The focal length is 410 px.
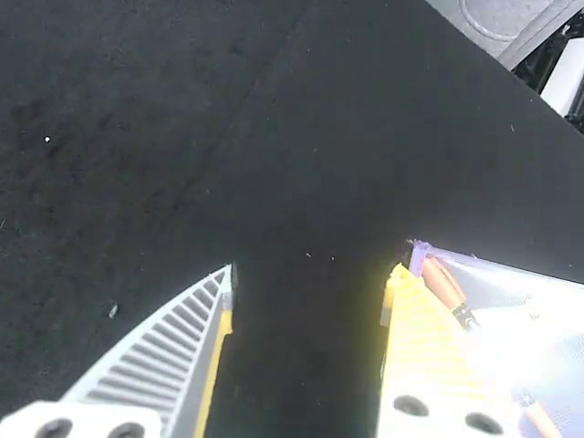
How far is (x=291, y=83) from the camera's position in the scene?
11.36 inches

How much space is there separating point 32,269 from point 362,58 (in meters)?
0.26

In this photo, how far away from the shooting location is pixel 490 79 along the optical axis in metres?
0.32

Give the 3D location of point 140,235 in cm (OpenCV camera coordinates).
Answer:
(-9.2, 1.4, 26.7)

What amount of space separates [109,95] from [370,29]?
18.6 cm

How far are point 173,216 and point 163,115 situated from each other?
0.07 meters

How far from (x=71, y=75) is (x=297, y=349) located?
0.23 m

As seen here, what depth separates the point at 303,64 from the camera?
0.29 metres

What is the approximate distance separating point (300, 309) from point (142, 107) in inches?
6.73

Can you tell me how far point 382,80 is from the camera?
30.1cm

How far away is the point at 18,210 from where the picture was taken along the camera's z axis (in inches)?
9.93

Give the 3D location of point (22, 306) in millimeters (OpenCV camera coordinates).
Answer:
(-157, 55, 251)

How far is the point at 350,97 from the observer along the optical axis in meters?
0.30

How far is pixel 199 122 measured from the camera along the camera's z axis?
0.28 meters

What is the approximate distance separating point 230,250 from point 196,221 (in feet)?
0.10

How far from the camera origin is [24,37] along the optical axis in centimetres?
25.7

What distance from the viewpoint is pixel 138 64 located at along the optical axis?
270mm

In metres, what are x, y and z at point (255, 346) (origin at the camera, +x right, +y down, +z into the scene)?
(-0.018, 0.089, 0.279)
